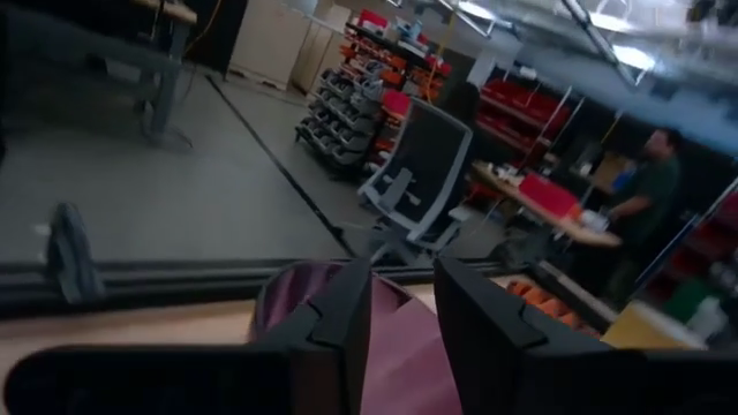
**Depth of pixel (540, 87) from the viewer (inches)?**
167.7 in

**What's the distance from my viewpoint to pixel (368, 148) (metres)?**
3.186 m

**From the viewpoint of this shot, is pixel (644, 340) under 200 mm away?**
no

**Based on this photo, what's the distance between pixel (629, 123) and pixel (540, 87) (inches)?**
39.2 in

